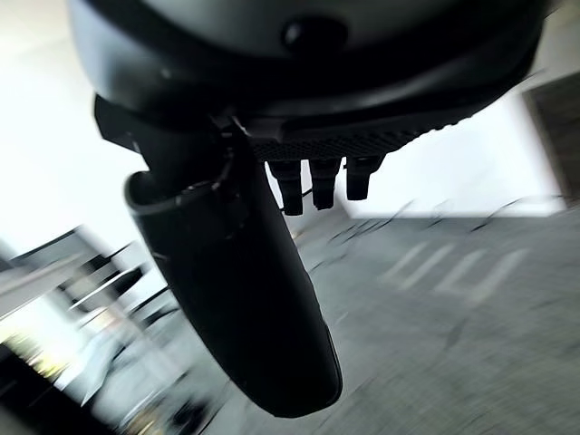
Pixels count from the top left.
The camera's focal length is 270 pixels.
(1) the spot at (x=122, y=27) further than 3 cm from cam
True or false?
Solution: True
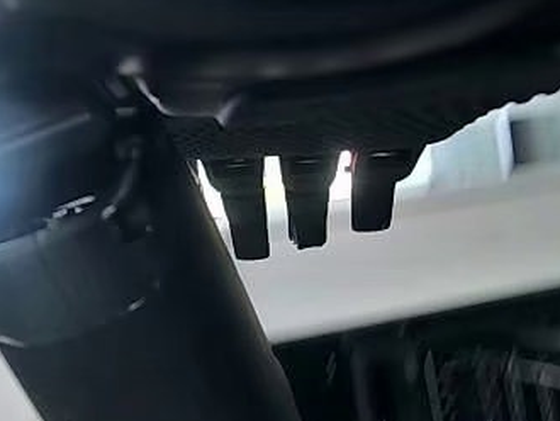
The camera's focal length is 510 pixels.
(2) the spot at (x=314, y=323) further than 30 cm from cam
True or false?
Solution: True
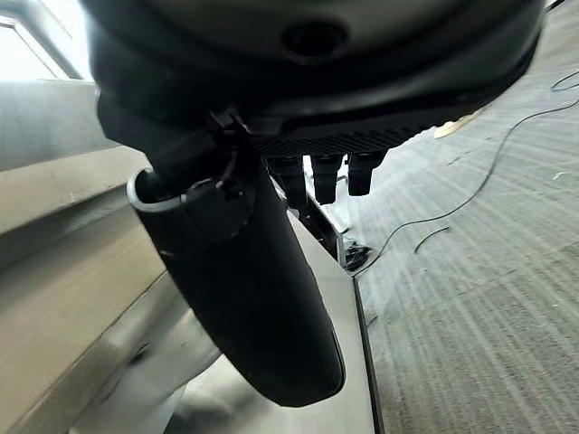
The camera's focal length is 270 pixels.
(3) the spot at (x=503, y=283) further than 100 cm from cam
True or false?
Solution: False
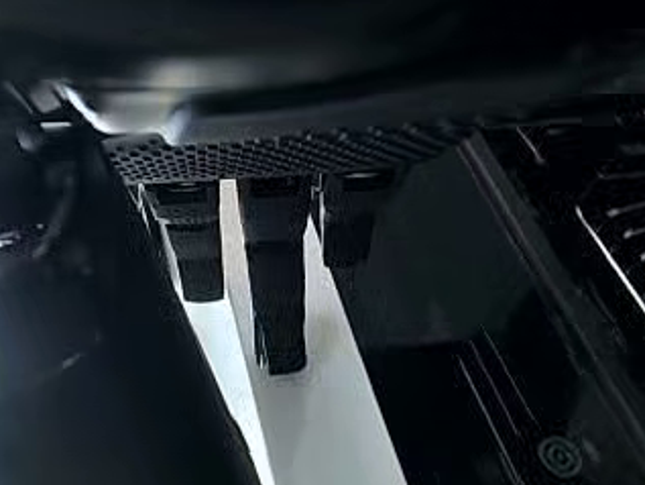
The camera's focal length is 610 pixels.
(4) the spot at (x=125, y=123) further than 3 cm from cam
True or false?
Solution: True
